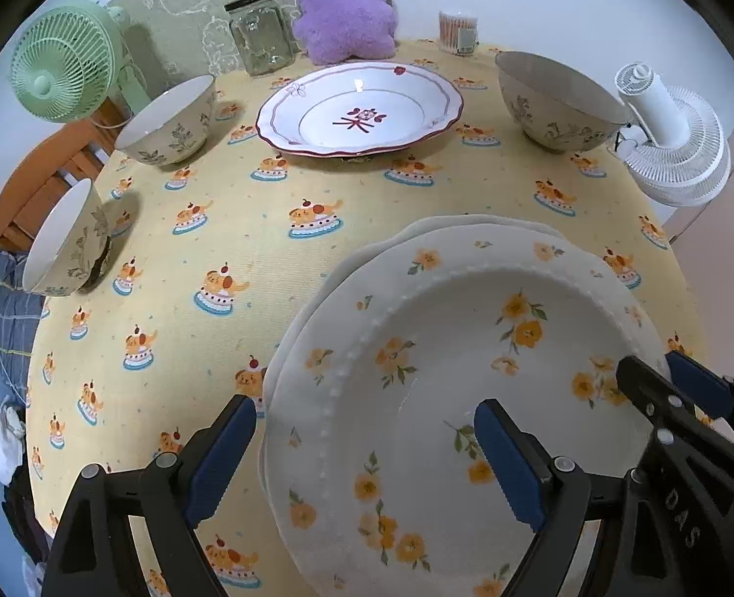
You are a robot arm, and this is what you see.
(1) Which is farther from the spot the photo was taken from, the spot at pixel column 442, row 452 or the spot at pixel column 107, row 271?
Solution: The spot at pixel column 107, row 271, by depth.
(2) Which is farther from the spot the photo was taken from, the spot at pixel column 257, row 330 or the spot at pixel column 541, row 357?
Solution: The spot at pixel column 257, row 330, by depth.
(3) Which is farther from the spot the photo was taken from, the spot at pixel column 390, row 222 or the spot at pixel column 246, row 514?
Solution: The spot at pixel column 390, row 222, by depth.
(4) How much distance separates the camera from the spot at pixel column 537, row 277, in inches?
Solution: The depth is 4.8 in.
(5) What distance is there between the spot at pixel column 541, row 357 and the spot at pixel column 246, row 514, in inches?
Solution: ~7.2 in
